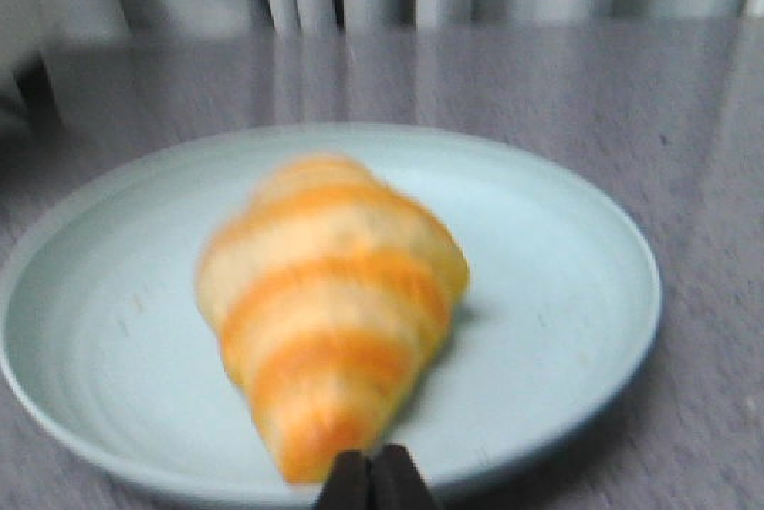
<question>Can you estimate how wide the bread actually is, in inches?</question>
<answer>3.0</answer>
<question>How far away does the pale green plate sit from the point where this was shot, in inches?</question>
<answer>9.9</answer>
